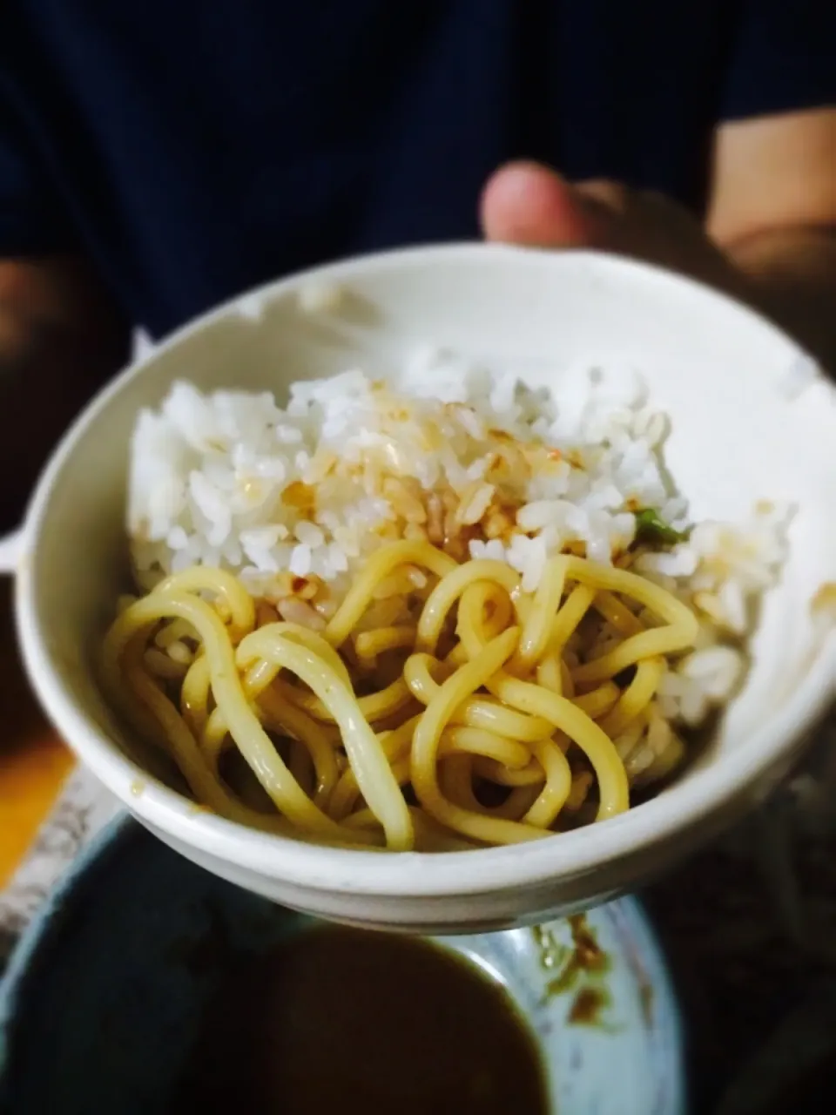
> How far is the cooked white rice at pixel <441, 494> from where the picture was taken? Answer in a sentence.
It's roughly 237mm from the lens.
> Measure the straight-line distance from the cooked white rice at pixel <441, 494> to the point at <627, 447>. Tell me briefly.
34mm
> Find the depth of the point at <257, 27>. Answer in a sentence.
I'd estimate 333mm.
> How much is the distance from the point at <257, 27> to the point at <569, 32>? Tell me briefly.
Around 67mm.
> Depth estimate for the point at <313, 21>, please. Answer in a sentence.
It's roughly 334mm from the lens.
